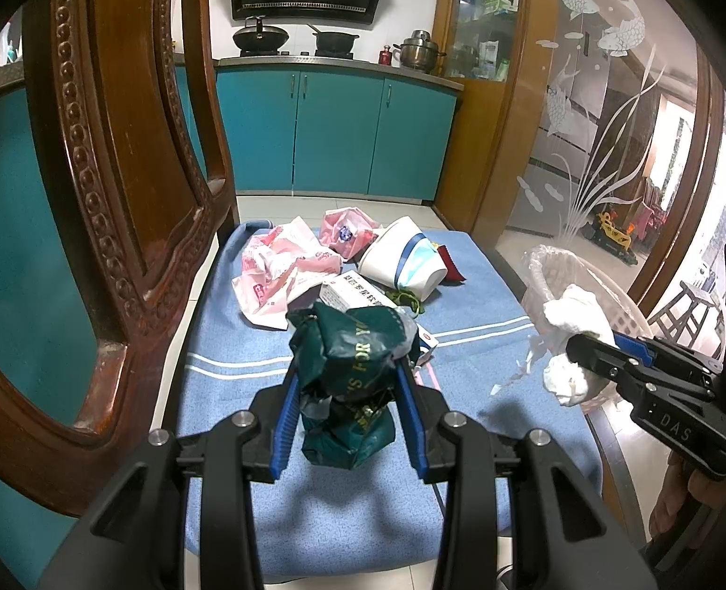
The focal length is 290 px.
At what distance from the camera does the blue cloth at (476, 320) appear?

12.8 inches

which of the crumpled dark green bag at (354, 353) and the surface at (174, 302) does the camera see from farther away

the surface at (174, 302)

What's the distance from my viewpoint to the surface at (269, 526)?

5.5 inches

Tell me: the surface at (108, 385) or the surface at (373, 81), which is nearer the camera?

the surface at (108, 385)

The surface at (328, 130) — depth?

50.6 inches

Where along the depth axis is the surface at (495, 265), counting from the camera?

45.3 inches

